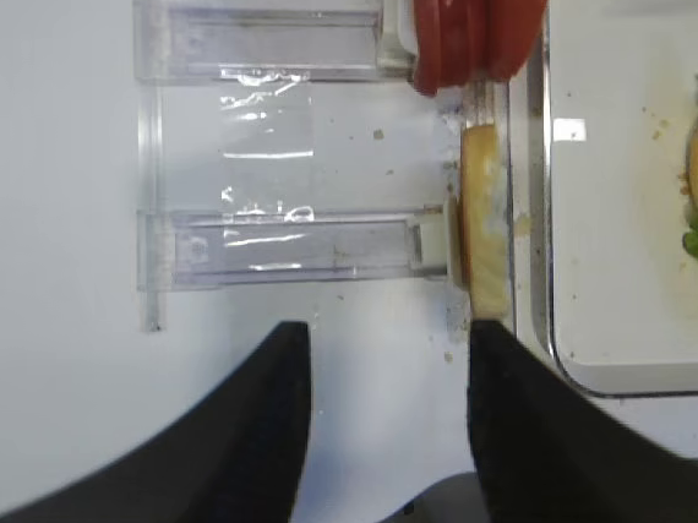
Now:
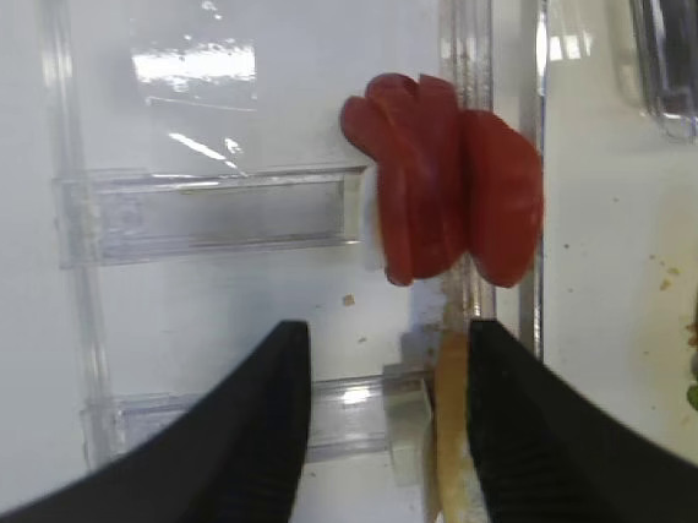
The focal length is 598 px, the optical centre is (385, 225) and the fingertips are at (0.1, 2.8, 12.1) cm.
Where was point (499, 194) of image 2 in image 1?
out of view
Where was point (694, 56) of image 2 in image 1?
out of view
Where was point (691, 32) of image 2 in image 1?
out of view
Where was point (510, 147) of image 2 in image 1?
out of view
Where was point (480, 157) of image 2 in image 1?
out of view
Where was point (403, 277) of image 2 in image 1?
[430, 81]
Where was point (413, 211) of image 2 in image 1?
out of view
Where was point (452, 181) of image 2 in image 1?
out of view
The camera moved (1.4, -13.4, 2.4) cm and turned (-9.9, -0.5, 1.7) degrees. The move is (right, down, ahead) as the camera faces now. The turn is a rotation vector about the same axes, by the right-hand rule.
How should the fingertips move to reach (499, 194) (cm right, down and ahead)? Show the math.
Match in image 1: out of view, so can't triangulate
Estimated depth ≈ 19.8 cm
Right of the camera = (x - centre x) × depth / focal length = (499 - 385) × 19.8 / 598 = 3.8 cm
Down from the camera = (y - centre y) × depth / focal length = (194 - 225) × 19.8 / 598 = -1.0 cm
From the fingertips = (right, down, depth) - fingertips = (3.8, -1.0, 19.8) - (0.1, 2.8, 12.1) = (3.7, -3.8, 7.7) cm
Between the fingers? no
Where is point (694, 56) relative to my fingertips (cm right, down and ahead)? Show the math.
Match in image 1: out of view, so can't triangulate
Estimated depth ≈ 21.9 cm
Right of the camera = (x - centre x) × depth / focal length = (694 - 385) × 21.9 / 598 = 11.3 cm
Down from the camera = (y - centre y) × depth / focal length = (56 - 225) × 21.9 / 598 = -6.2 cm
From the fingertips = (right, down, depth) - fingertips = (11.3, -6.2, 21.9) - (0.1, 2.8, 12.1) = (11.2, -9.0, 9.8) cm
Between the fingers? no
